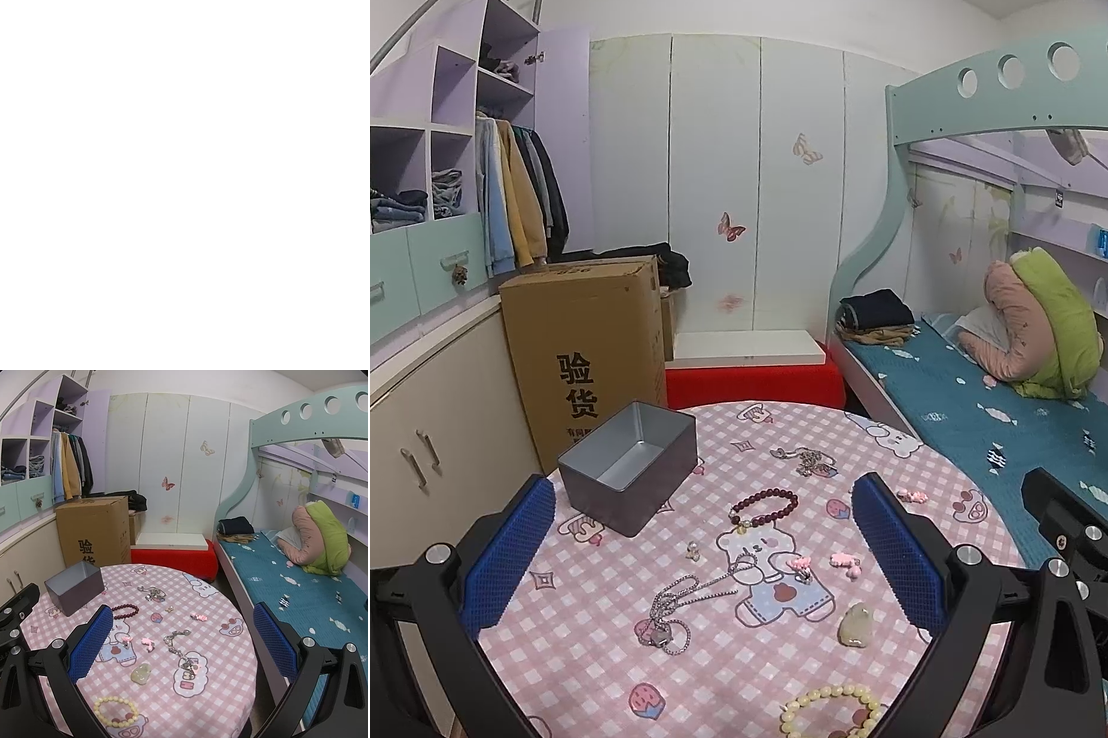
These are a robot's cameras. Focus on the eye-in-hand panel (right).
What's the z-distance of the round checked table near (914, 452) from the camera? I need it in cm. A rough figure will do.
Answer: 46 centimeters
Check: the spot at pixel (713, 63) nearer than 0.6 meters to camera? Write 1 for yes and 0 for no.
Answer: 0
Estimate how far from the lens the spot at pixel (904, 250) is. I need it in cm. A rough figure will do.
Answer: 166 centimeters
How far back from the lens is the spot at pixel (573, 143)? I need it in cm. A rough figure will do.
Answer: 124 centimeters
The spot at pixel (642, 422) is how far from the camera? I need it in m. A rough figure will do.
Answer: 0.46 meters
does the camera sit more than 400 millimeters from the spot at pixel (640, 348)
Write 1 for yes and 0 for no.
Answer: 1
